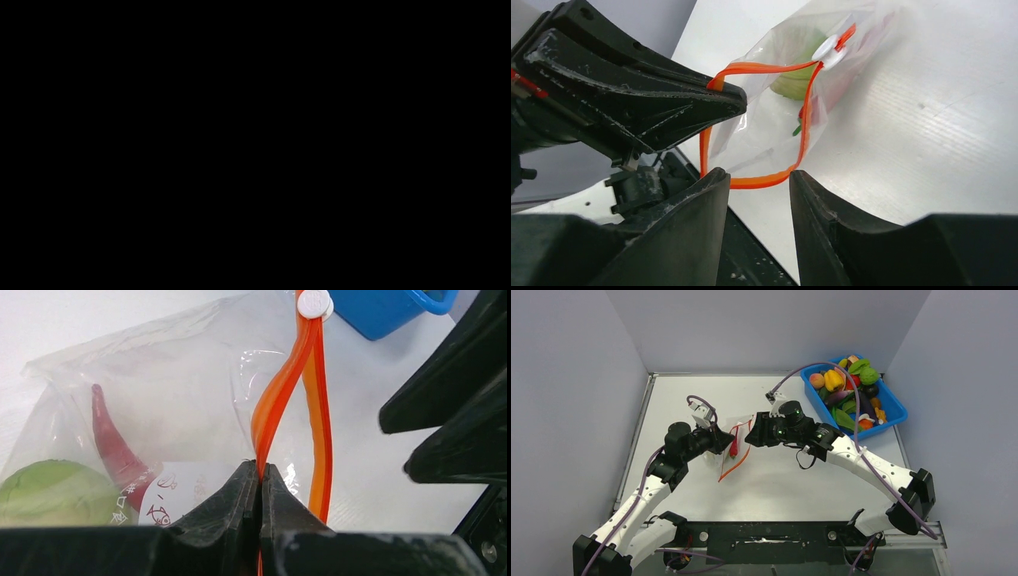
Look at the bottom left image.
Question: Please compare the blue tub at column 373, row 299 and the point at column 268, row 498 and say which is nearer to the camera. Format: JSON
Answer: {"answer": "point at column 268, row 498"}

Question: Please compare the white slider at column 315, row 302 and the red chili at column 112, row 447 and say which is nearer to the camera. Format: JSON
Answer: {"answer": "white slider"}

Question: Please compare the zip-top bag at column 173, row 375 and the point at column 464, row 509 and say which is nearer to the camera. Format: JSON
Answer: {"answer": "zip-top bag at column 173, row 375"}

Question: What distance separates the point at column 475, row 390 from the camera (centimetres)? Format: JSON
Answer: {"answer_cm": 15.5}

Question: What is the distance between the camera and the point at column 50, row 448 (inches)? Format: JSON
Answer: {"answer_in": 12.7}

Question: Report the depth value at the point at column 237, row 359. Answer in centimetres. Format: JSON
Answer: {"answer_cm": 43.3}

